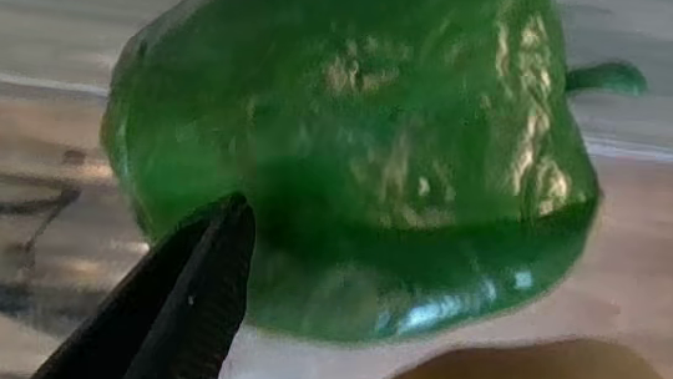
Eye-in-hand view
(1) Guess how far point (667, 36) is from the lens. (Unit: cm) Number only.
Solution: 25.9
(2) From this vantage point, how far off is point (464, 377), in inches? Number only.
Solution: 5.7
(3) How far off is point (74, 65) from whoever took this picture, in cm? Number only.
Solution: 26.9
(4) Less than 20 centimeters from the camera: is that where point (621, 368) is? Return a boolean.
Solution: True
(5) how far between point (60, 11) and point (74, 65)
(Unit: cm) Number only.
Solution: 1.6
